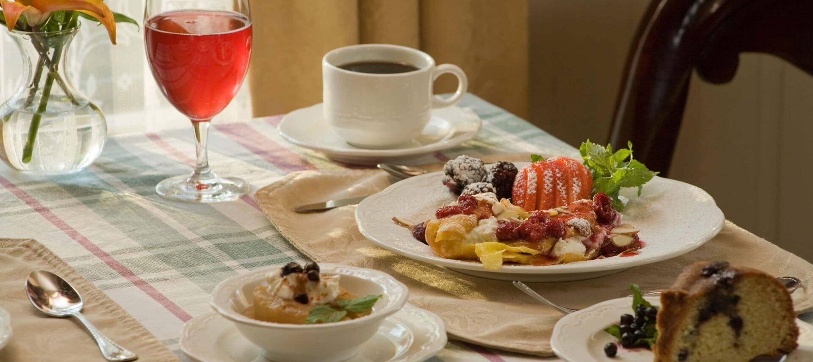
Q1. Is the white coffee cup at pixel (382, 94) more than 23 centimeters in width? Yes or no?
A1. no

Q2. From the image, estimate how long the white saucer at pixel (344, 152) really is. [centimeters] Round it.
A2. 16 centimeters

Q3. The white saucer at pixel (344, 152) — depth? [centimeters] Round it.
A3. 111 centimeters

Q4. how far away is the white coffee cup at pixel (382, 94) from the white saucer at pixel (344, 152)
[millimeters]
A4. 55 millimeters

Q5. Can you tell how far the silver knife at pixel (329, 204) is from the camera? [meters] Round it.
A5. 1.00 meters

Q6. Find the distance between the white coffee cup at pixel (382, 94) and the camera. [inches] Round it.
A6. 44 inches

